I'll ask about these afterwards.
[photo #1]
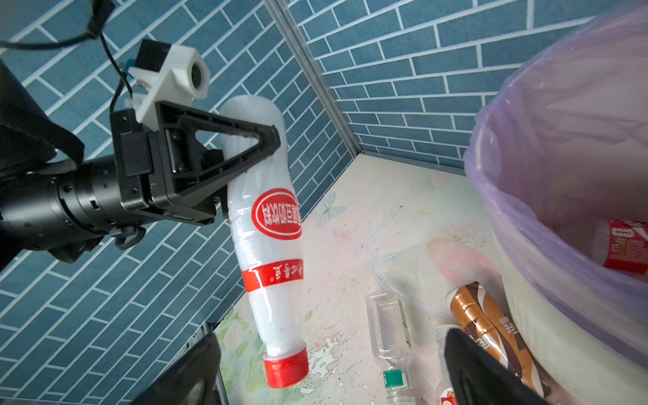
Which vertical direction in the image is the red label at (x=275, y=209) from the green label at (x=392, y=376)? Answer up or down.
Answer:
up
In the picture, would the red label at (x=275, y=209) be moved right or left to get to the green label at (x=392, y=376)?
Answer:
right
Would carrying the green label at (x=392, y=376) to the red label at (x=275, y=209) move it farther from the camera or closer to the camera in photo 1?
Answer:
closer
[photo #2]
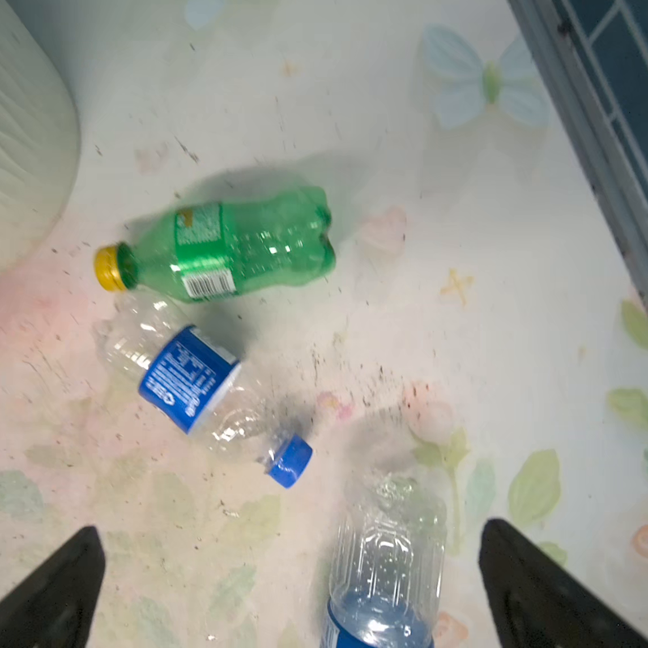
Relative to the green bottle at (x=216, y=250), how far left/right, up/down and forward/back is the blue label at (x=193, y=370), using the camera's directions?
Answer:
left by 1.3 centimeters / down by 7.0 centimeters / back by 0.5 centimeters
